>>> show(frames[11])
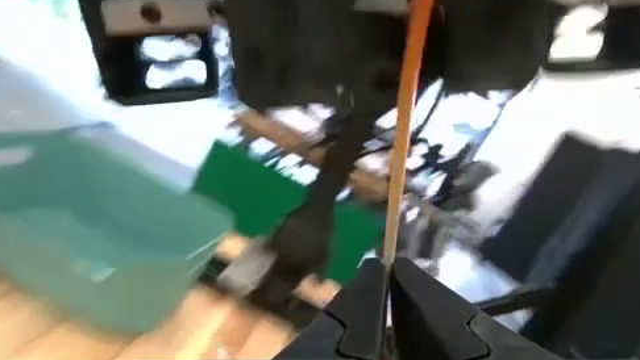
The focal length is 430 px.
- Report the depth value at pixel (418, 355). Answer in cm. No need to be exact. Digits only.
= 8
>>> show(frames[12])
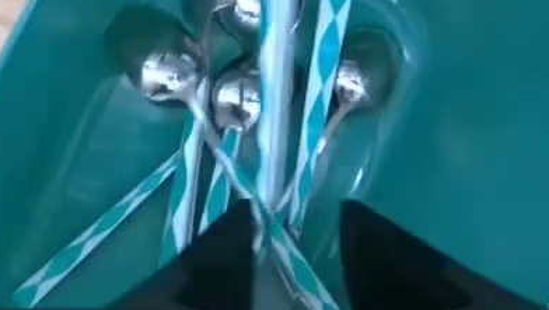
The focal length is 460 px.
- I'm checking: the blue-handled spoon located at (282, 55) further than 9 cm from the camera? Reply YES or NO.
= YES
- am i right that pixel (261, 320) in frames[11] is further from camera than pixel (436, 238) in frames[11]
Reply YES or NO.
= NO
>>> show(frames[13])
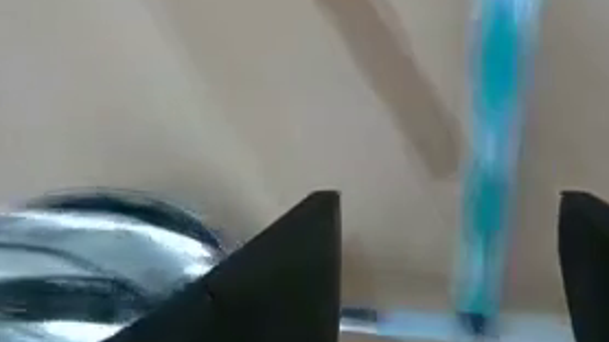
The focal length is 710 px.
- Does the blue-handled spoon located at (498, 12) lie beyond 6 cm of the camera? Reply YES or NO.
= YES
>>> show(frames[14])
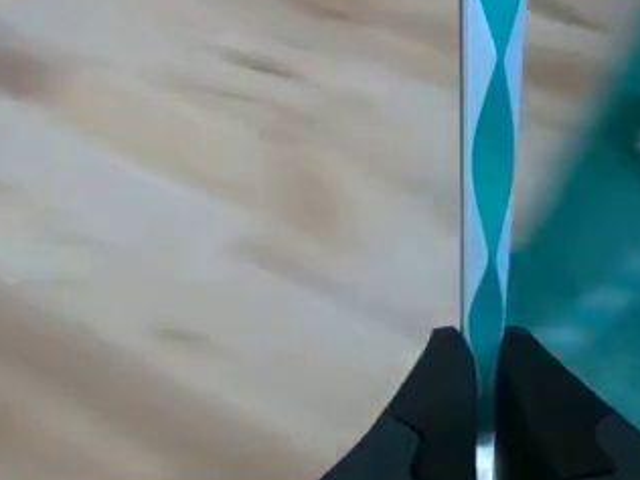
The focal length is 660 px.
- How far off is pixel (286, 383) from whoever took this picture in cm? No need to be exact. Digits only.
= 33
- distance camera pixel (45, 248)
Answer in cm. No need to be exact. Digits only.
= 38
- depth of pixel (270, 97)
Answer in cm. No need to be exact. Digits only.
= 38
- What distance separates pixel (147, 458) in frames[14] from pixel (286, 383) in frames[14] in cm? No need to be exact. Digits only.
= 8
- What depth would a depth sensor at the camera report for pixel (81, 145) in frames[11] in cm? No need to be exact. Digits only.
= 59
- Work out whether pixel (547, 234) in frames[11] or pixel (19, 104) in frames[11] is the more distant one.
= pixel (547, 234) in frames[11]
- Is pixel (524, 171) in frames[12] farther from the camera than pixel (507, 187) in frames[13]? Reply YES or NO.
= YES
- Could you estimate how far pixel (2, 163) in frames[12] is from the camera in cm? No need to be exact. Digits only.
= 17
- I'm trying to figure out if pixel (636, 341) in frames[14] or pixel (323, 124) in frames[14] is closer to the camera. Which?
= pixel (636, 341) in frames[14]
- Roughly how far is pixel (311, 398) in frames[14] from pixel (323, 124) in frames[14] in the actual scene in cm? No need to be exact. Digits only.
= 15
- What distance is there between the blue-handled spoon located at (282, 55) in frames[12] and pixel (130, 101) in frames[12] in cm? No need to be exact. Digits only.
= 8
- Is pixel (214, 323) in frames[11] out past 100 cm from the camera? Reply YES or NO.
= NO
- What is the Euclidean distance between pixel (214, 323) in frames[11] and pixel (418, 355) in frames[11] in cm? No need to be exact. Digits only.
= 53
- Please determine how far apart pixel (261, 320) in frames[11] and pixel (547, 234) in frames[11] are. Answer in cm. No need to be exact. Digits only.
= 377
